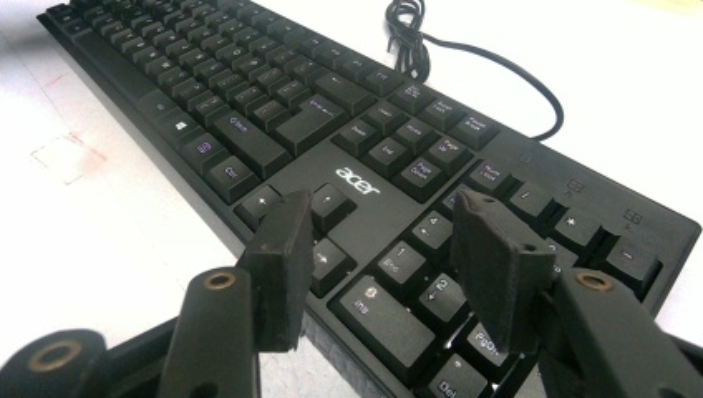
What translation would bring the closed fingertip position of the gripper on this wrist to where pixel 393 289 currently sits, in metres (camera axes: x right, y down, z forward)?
(0.006, 0.026, 0.015)

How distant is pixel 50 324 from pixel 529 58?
30.6 cm

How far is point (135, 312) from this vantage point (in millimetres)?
143

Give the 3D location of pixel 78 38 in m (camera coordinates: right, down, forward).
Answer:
(-0.194, -0.114, 0.255)

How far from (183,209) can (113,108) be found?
0.109 meters

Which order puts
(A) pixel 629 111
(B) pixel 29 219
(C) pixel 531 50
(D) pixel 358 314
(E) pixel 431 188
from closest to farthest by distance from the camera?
(D) pixel 358 314
(E) pixel 431 188
(B) pixel 29 219
(A) pixel 629 111
(C) pixel 531 50

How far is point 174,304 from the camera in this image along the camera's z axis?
0.476ft

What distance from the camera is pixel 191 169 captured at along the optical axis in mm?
172

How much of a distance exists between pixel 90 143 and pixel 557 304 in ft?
0.803

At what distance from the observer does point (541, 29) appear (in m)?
0.278

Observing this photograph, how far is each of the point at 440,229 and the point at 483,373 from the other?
5.1 centimetres

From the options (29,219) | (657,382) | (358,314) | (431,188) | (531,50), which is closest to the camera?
(657,382)

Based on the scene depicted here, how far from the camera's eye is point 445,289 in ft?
0.406

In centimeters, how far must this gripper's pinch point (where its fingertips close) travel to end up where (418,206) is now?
4.2

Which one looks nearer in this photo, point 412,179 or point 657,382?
point 657,382

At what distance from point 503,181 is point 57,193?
220 mm

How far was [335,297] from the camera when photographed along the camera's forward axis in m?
0.127

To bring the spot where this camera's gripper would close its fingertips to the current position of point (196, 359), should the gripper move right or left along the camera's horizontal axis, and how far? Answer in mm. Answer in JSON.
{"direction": "left", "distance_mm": 31}

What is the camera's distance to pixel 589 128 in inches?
8.01

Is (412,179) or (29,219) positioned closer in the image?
(412,179)

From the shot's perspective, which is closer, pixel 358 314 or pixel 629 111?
pixel 358 314

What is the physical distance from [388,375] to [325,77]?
0.155m

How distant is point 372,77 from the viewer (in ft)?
0.657

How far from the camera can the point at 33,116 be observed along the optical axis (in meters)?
0.228

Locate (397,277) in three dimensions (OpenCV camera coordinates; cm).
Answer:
(1.6, 2.8, 12.7)

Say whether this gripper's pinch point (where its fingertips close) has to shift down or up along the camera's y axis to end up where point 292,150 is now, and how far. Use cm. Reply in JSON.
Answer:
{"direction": "up", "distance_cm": 3.0}

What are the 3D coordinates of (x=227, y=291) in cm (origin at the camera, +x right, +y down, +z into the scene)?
(-2.2, 1.7, 6.4)
